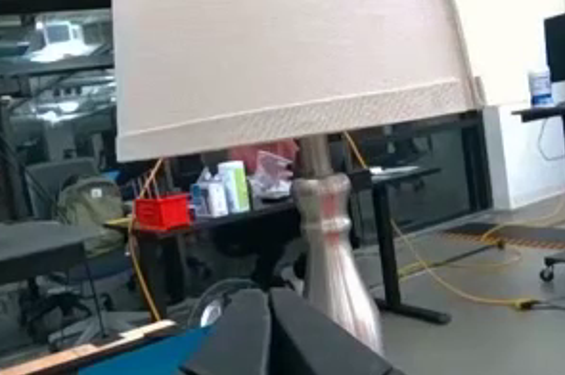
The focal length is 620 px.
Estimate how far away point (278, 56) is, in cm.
29.4
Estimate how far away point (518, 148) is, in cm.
383.4
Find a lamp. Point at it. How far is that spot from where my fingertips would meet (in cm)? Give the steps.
Where the fingertips would meet: at (272, 313), depth ≈ 10.9 cm
Lamp: at (284, 12), depth ≈ 29.6 cm
Forward = object depth − fingertip depth = 29.6 − 10.9 = 18.7 cm
Right of the fingertips ≈ 2.4 cm
Down from the fingertips ≈ -11.1 cm
Distance = √(forward² + right² + down²) = √(18.7² + 2.4² + (-11.1)²) = 21.9 cm
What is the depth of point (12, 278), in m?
1.091
